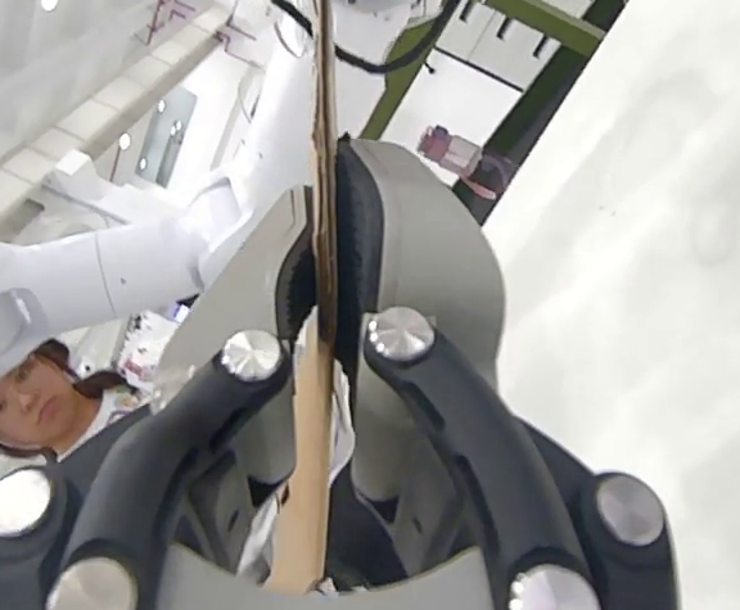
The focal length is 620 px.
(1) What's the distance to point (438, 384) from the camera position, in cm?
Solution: About 8.2 cm.
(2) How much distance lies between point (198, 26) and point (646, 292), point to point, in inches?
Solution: I get 299.0 in.
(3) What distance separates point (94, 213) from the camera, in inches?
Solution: Its depth is about 236.2 in.
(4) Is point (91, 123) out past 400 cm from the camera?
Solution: yes
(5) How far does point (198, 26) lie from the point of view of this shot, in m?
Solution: It's about 6.833 m away.
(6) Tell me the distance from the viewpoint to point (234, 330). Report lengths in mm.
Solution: Approximately 93 mm.
